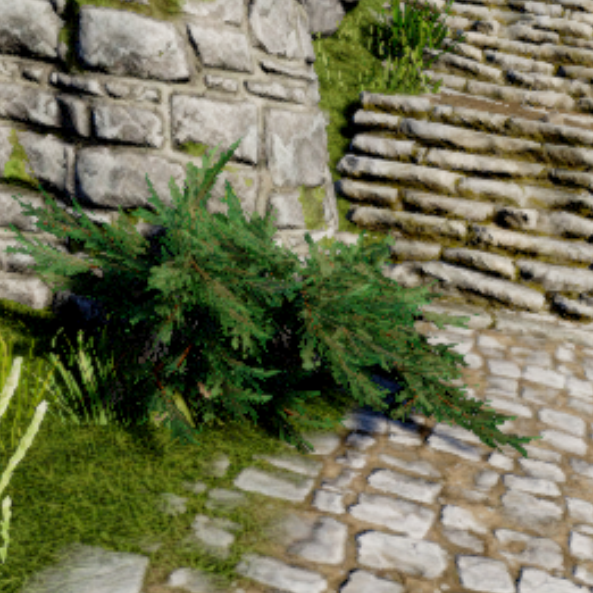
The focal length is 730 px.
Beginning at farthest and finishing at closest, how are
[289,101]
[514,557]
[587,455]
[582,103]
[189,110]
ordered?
[582,103] → [289,101] → [189,110] → [587,455] → [514,557]

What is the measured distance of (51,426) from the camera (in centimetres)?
390

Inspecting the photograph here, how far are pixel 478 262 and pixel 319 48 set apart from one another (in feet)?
12.2

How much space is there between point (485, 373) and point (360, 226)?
7.50ft

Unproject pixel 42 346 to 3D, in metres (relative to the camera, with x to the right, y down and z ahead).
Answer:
(-1.53, 0.37, 4.89)

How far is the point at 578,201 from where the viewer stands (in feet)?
24.1

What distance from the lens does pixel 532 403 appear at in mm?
5124

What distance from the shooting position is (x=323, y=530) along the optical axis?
3.25 m

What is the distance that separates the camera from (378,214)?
7.17 m

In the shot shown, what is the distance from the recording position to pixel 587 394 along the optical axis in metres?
5.36

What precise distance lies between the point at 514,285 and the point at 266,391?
3.33 metres

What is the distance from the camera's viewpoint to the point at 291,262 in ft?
12.7

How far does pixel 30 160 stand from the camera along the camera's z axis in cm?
524

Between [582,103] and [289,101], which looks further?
[582,103]

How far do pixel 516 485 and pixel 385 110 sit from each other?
17.9 feet

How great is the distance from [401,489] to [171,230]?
1677mm

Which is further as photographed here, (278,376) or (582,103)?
(582,103)

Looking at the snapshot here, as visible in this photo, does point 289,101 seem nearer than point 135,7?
No

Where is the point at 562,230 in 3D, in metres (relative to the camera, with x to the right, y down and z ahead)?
(2.64, -0.63, 7.15)

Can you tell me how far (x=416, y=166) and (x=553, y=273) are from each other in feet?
6.01

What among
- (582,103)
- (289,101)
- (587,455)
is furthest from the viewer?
(582,103)

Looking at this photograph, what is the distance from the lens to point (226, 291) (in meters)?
3.54

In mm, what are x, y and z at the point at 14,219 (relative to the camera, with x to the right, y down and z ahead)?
(-1739, -414, 5265)
